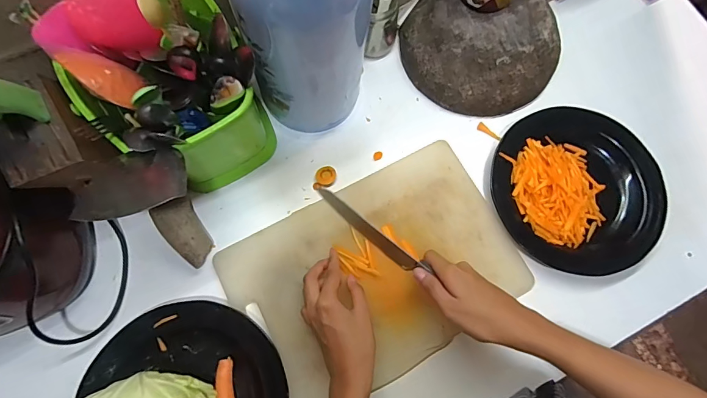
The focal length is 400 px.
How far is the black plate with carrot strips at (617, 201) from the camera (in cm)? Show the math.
Endpoints: (490, 191), (667, 191)
Actual span: about 23.5 cm
Span in the image = 667 - 490 = 177 px
Depth = focal length * actual span / span in the image = 400 * 23.5 / 177 = 53.1 cm
